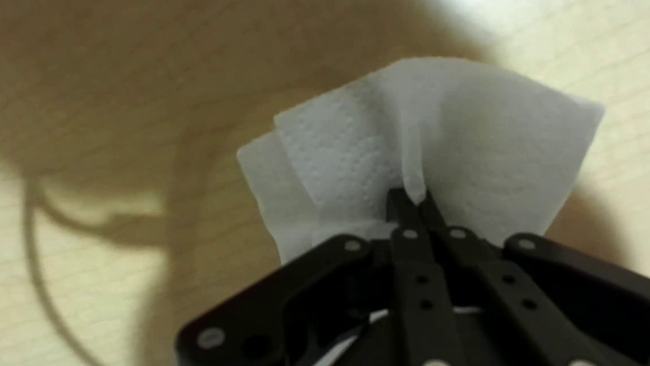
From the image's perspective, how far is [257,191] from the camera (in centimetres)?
17.4

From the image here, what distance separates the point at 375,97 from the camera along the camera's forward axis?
16.1 centimetres

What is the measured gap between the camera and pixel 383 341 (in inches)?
3.41

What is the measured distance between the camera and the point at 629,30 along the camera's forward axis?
0.15 meters

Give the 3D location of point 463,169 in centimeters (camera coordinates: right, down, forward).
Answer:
(5.6, -0.5, 16.8)

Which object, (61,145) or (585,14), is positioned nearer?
(585,14)

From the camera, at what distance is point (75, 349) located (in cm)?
19.9

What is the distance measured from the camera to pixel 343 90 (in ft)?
0.52

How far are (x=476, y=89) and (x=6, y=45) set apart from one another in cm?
18.7

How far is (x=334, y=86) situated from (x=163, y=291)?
0.387 ft

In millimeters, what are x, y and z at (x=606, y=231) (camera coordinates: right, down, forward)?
(117, 20, 171)

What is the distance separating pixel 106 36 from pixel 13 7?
0.04 metres

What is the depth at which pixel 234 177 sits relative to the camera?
0.17 meters

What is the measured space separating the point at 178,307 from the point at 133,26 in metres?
0.12

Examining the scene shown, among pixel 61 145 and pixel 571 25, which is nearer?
pixel 571 25

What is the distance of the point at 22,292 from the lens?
0.19 m

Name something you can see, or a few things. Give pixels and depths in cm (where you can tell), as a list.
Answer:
- light tan table (221, 292)
- white tissue (494, 155): 16.6 cm
